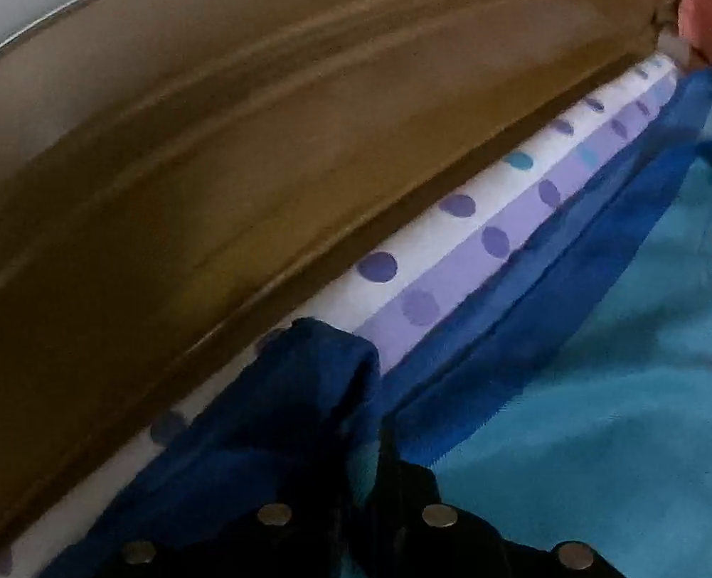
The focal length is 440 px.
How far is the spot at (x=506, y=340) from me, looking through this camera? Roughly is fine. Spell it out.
one hundred forty millimetres

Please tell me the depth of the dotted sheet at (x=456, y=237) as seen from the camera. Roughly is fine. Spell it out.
one hundred fifty-five millimetres

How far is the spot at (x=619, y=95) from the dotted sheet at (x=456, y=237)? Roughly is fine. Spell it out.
one hundred sixty-eight millimetres

